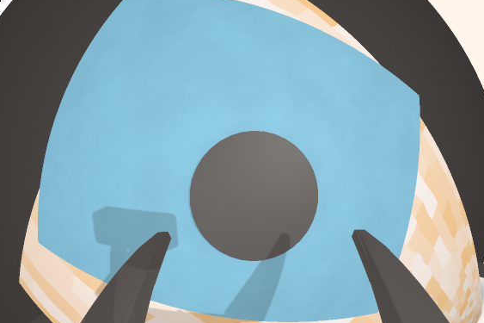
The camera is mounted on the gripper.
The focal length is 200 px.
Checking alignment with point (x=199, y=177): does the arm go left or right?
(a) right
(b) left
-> (b) left
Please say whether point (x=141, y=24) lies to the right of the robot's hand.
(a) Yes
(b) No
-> (b) No
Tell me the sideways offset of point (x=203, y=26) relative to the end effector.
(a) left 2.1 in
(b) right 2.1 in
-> (a) left 2.1 in
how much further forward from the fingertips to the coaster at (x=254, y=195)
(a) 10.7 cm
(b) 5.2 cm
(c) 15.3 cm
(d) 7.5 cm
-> (b) 5.2 cm
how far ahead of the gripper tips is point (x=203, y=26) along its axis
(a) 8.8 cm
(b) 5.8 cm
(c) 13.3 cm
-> (c) 13.3 cm
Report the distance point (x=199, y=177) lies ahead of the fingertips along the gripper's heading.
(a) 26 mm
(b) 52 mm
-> (b) 52 mm
